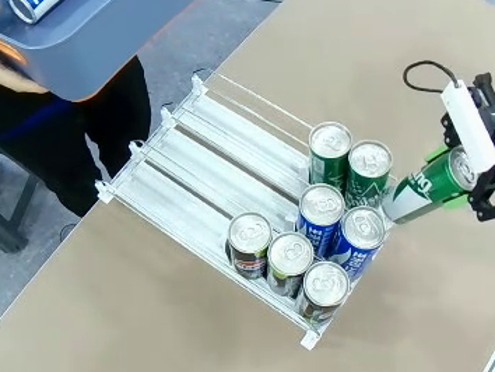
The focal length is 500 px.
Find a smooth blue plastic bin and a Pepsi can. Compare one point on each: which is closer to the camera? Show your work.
Smooth blue plastic bin: pixel (122, 21), depth ≈ 46.5 cm
Pepsi can: pixel (358, 239), depth ≈ 54.0 cm
Compare the depths: 46.5 < 54.0
Closer to the camera: smooth blue plastic bin
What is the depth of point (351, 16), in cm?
81.8
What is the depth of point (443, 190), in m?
0.504
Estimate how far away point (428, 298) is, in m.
0.652
